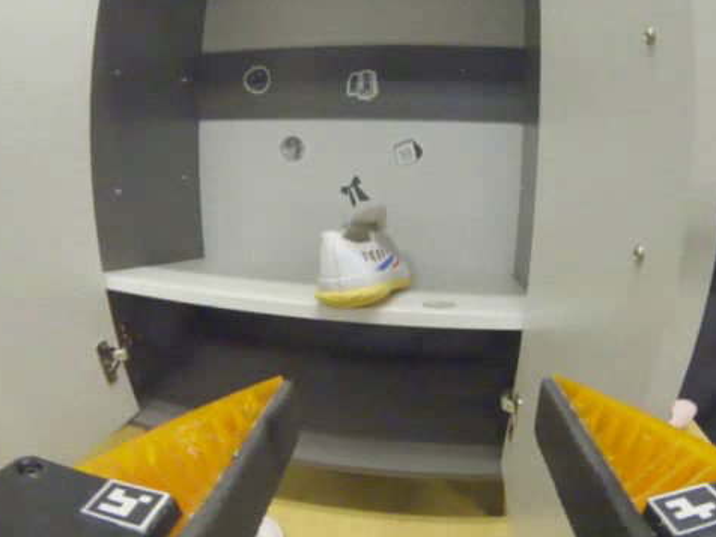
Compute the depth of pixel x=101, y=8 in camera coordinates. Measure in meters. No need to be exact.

0.41 m

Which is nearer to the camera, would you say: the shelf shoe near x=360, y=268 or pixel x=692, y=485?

Pixel x=692, y=485

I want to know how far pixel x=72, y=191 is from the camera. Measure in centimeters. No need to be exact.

44 cm

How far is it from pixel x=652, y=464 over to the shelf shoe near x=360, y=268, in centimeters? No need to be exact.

36 cm

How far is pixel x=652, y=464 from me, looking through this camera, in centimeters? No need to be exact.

9 cm

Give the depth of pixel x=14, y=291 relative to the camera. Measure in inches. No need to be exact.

15 in

